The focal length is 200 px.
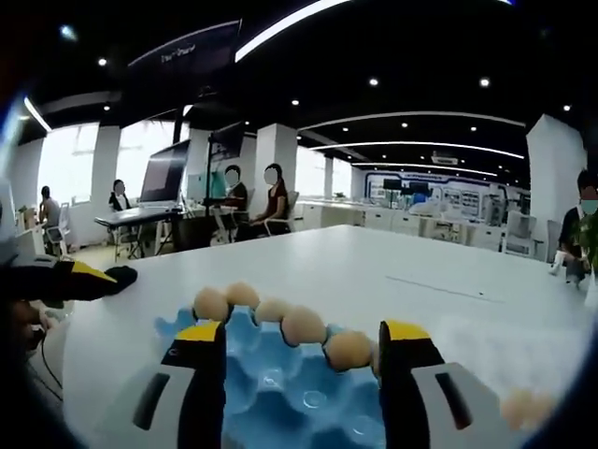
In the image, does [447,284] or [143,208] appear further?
[143,208]

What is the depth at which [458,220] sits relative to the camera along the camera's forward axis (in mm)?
2153

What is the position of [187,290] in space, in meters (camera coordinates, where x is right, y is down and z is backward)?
(-0.205, 0.103, -0.299)

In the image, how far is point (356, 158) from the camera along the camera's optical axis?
20.254ft

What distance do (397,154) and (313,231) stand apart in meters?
6.551

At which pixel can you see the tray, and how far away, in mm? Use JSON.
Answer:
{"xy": [280, 398], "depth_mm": 97}

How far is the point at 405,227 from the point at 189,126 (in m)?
5.029

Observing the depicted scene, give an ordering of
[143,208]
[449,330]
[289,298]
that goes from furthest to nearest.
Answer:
[143,208] > [289,298] > [449,330]

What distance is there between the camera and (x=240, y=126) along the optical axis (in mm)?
1518

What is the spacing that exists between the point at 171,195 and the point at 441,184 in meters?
7.546

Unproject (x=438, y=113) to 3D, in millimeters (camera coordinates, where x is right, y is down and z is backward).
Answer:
(2626, -2288, -2607)

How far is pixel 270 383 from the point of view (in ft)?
0.344

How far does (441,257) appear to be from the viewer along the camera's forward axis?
1.768ft

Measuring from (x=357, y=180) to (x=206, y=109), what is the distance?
5.055 meters

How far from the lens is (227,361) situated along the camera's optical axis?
4.91 inches

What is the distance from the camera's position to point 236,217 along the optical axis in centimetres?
255.8

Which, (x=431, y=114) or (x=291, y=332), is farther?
(x=431, y=114)

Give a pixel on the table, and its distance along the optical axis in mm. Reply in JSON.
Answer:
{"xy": [420, 281], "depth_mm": 376}

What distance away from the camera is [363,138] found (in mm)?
5322
